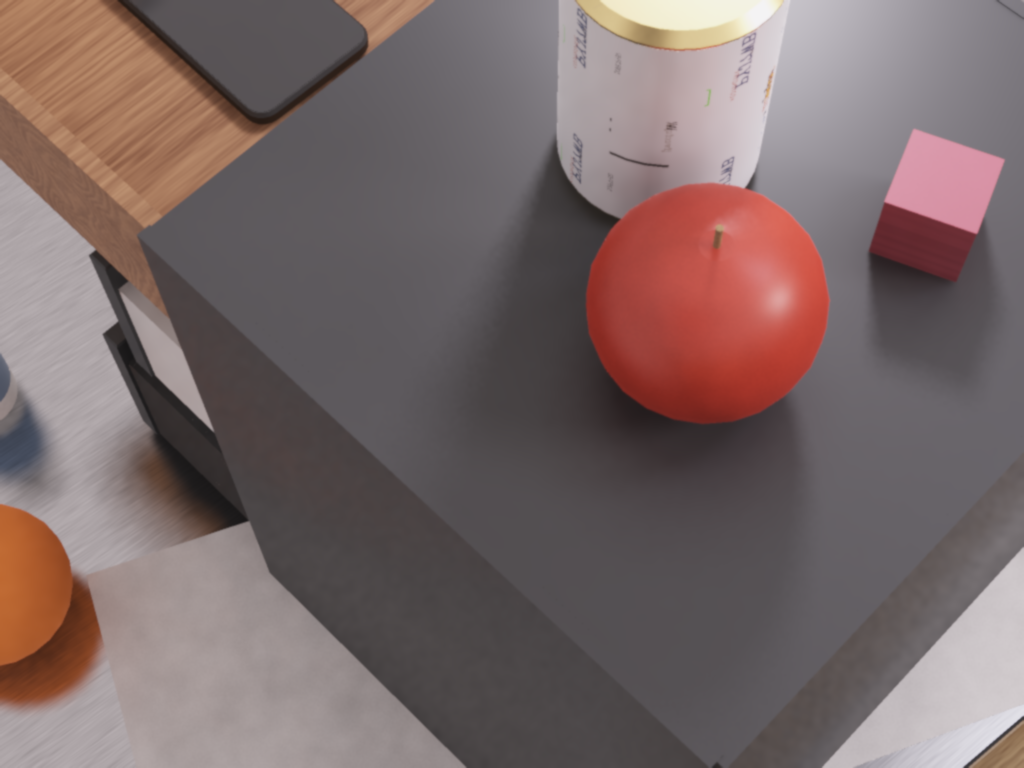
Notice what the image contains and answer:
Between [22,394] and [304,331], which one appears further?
[22,394]

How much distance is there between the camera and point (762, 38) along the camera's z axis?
0.540m

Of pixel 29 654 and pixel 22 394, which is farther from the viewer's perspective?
pixel 22 394

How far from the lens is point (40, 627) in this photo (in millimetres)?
873

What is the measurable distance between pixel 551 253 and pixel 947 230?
0.451 ft

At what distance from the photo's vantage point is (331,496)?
26.75 inches

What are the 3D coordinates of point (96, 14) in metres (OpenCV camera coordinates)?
(-0.194, -0.173, 0.809)

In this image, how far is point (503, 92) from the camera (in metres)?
0.651

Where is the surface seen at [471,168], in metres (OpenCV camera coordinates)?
(-0.015, -0.079, 0.636)

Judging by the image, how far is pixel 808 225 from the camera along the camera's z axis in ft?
2.043

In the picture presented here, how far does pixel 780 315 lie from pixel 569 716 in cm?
18.2

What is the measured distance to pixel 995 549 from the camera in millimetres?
785

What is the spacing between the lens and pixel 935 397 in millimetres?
591

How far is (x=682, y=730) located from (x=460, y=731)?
30.0 cm

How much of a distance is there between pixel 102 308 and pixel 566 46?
1.694ft

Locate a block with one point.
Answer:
[935, 205]

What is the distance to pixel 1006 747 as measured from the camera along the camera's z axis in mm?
1826

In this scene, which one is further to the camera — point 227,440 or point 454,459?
point 227,440
